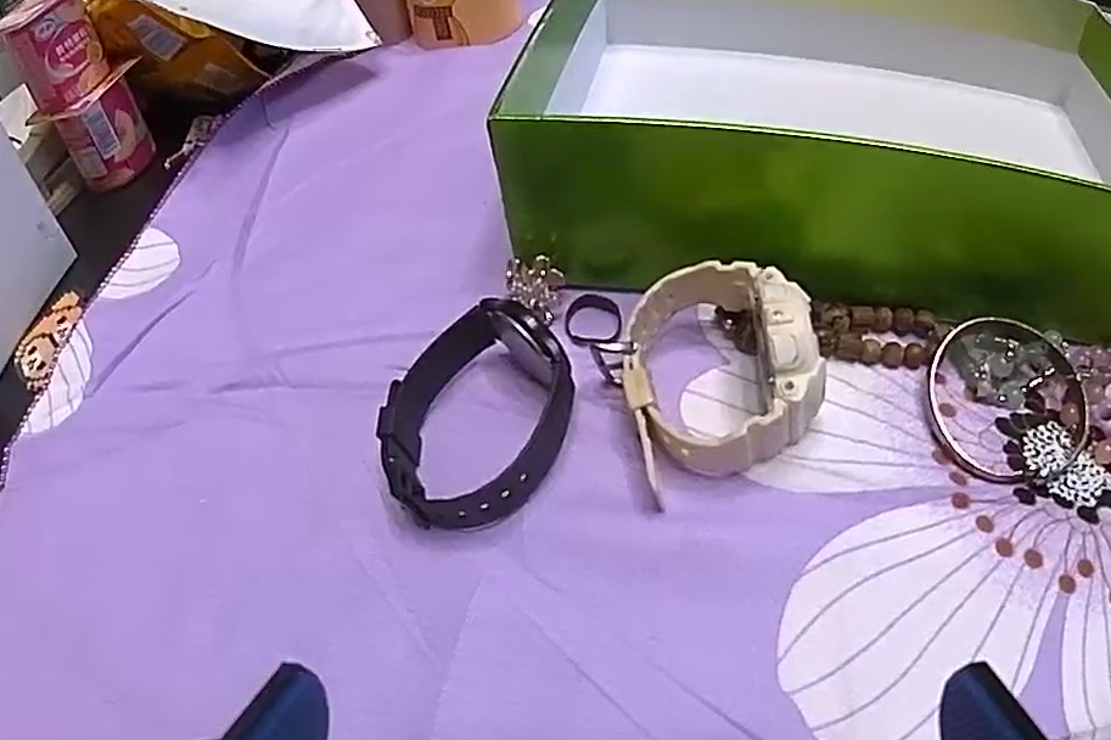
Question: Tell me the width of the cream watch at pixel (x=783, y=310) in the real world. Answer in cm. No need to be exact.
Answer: approximately 6 centimetres

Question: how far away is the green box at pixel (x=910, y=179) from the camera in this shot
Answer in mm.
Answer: approximately 209 millimetres

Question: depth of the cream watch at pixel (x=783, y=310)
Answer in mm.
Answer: approximately 208 millimetres

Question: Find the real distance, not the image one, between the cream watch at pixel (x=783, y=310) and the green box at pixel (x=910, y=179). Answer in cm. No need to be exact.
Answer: approximately 6 centimetres

